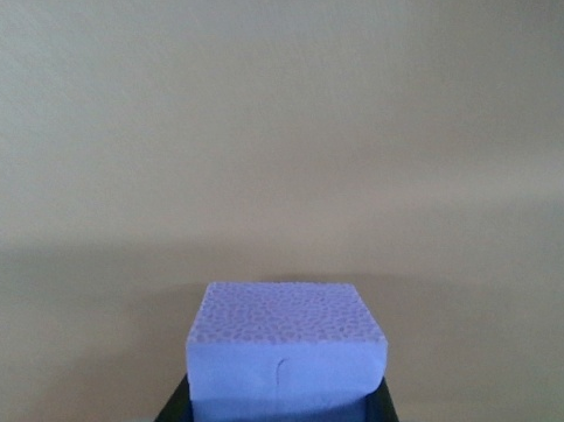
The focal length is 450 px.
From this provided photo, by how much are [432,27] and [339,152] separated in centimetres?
6.7

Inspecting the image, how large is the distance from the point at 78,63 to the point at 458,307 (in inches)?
8.07

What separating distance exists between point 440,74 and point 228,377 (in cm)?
15.5

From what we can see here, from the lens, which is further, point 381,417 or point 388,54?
point 388,54

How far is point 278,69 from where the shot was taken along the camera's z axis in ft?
0.655

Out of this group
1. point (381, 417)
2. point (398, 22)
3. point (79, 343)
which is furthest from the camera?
point (79, 343)

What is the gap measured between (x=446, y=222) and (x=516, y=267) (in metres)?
0.043

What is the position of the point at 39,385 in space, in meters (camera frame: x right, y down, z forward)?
(-0.118, 0.085, 0.222)

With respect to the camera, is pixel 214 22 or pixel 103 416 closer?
pixel 214 22

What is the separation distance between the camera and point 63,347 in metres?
0.219

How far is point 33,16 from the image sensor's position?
19.7 cm

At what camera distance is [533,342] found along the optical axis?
0.218 m

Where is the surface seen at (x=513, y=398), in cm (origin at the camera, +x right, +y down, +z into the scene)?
(12.1, 9.8, 22.3)

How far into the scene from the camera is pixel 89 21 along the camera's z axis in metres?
0.197

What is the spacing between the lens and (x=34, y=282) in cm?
21.5

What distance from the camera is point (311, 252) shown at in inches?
8.34

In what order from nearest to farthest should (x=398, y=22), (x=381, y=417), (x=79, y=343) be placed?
(x=381, y=417)
(x=398, y=22)
(x=79, y=343)

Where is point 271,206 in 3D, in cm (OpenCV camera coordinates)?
(-0.5, -0.2, 20.9)

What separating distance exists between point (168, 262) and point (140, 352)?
0.157 ft

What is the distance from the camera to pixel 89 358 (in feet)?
0.722

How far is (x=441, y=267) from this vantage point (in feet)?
0.698

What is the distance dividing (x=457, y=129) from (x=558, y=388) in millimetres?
148
